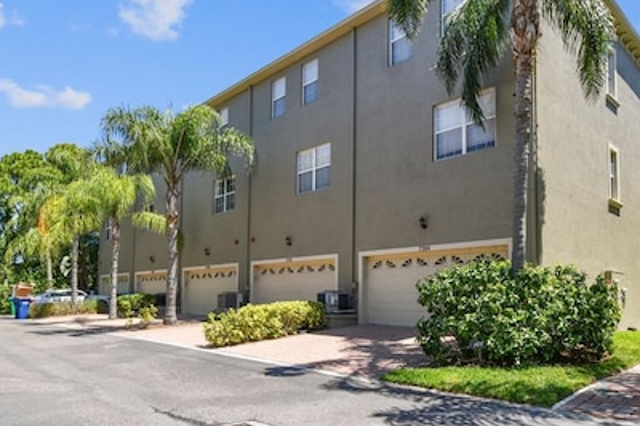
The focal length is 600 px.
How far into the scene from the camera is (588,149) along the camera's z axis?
682 inches

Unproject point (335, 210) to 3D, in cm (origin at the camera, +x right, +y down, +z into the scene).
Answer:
(52, -8, 2017)

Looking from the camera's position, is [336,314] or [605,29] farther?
[336,314]

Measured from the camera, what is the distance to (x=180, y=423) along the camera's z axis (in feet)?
23.5

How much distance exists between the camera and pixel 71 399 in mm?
8725

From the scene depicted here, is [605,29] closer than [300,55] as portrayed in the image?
Yes

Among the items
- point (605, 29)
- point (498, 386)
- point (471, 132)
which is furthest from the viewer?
point (471, 132)

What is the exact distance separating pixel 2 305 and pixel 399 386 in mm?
41569

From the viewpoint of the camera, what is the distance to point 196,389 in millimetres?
9459

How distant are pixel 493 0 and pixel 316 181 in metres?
9.82

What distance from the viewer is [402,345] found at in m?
14.2

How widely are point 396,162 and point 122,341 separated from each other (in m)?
9.47

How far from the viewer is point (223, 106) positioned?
1093 inches

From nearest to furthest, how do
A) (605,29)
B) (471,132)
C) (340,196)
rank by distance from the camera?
(605,29)
(471,132)
(340,196)

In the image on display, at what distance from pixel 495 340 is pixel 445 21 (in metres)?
8.36

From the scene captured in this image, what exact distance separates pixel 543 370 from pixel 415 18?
747cm

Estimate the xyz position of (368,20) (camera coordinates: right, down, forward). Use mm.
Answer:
(1617, -6342, 19727)

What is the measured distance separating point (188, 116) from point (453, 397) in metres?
15.7

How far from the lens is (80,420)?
7340mm

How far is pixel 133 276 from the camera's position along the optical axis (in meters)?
35.1

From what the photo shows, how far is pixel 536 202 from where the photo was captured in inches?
579

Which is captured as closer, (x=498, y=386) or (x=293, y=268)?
(x=498, y=386)

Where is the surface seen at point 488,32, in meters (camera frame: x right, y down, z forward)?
(3.97, -4.22, 13.96)
